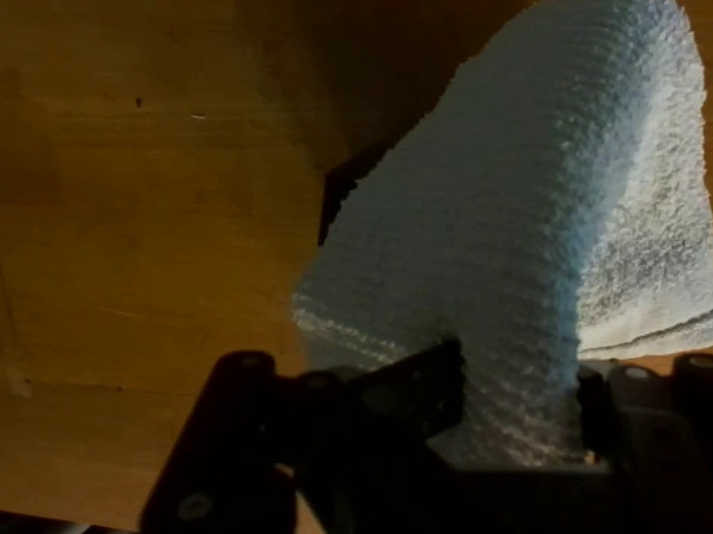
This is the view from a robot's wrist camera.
Is pixel (165, 279) located more distant from the camera compared to pixel (21, 504)? Write 1 for yes and 0 for no.

0

Is pixel (556, 317) located more distant from the camera compared to pixel (147, 177)? Write 1 for yes and 0 for no.

0

Is pixel (80, 236) located more distant from the camera compared to pixel (163, 30)? Write 1 for yes and 0 for no.

1

